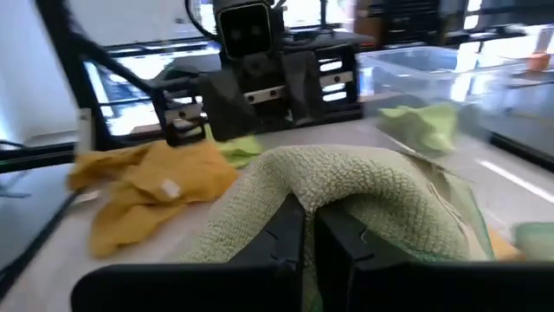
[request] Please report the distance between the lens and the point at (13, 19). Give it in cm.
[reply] 235.0 centimetres
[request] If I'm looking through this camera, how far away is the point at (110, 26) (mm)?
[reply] 2572 millimetres
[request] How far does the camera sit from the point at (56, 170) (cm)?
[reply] 57.6 centimetres
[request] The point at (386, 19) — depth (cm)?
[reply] 206.8 centimetres
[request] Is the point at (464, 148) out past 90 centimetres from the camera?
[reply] no
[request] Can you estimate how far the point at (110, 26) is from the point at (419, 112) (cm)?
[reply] 300.5 centimetres
